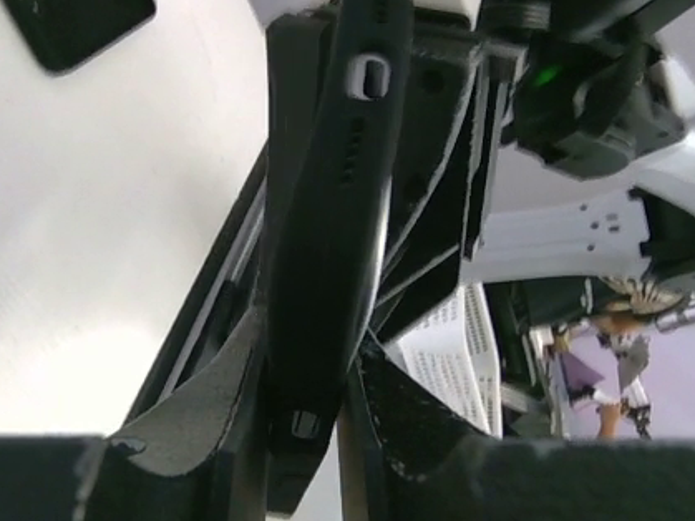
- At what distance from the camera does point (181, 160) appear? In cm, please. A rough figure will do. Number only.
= 54
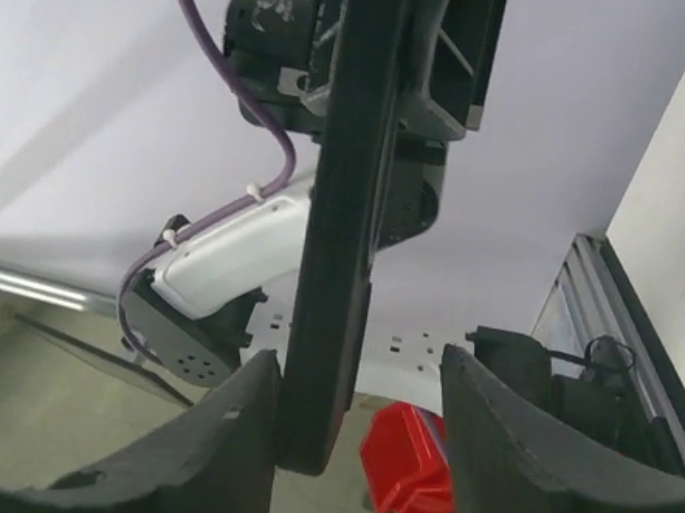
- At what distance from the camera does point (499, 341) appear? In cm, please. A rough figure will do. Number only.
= 51
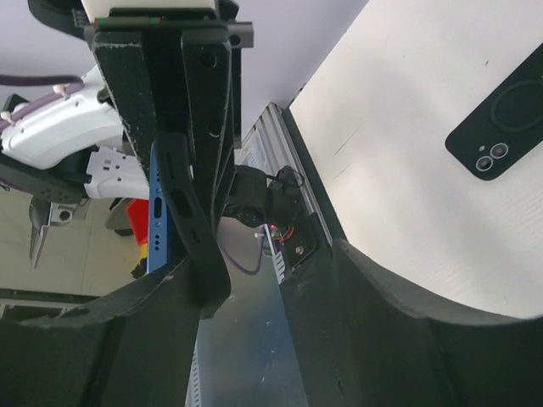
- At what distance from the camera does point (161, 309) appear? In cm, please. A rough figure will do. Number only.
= 9
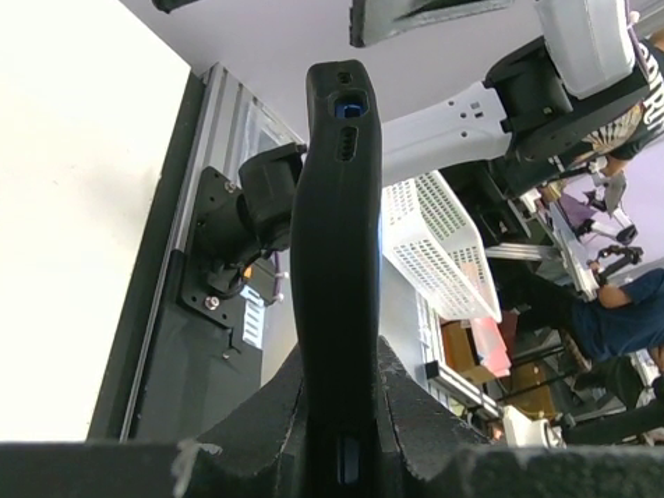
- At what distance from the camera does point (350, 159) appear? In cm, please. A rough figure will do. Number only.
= 9
